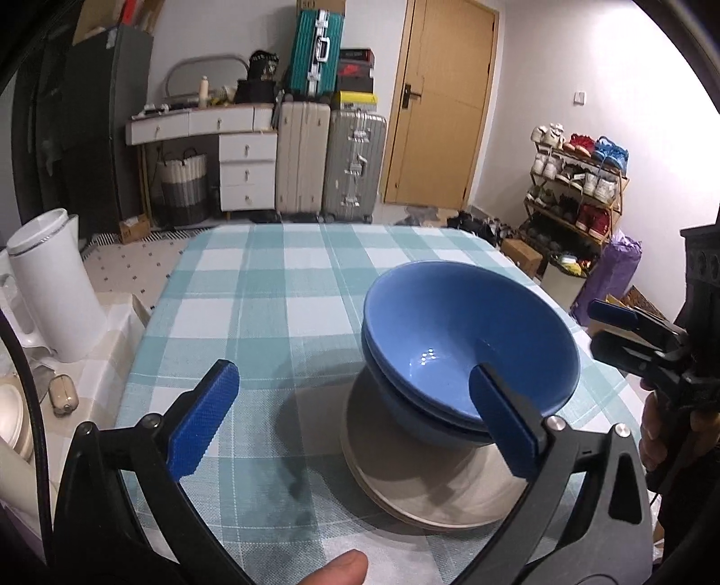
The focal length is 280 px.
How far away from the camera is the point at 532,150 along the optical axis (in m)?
2.02

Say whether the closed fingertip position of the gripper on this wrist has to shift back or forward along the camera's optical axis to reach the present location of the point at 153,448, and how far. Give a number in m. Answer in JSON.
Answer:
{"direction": "back", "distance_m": 0.082}

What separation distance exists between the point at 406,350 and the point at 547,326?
0.14 metres

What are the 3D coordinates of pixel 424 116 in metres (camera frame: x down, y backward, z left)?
(-1.587, -2.291, -0.707)

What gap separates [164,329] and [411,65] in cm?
276.0

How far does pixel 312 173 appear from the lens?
72.45 inches

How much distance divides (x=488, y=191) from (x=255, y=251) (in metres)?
2.93

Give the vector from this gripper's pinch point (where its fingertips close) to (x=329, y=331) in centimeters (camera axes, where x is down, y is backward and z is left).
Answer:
(4.4, -27.5, 3.3)

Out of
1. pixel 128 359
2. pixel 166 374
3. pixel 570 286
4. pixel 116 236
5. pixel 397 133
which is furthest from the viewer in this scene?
pixel 397 133

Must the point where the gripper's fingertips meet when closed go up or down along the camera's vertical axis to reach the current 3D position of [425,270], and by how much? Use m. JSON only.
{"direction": "up", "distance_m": 0.043}

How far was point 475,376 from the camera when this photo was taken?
0.327ft

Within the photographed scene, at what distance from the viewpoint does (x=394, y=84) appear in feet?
6.64

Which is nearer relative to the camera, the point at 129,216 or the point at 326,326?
the point at 326,326

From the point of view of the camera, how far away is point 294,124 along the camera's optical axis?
5.291 feet

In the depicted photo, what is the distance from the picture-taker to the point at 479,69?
6.762ft

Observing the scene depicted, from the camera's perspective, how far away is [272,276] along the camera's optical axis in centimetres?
50.8

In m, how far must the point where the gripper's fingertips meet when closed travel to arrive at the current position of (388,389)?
0.06

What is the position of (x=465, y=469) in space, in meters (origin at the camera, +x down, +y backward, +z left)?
(0.182, -0.200, -0.109)

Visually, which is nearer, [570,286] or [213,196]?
[570,286]

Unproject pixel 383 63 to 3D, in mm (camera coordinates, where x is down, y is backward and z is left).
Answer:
(-1879, -1856, -275)

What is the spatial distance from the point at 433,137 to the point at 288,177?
5.183 ft

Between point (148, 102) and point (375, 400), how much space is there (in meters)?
2.72

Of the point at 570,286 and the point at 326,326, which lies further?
the point at 570,286

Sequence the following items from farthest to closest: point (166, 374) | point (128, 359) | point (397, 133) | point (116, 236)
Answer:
point (397, 133) → point (116, 236) → point (128, 359) → point (166, 374)

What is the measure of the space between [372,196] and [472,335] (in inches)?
73.97

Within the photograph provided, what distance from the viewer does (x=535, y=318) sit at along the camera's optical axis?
0.761 feet

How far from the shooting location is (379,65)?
1.86 m
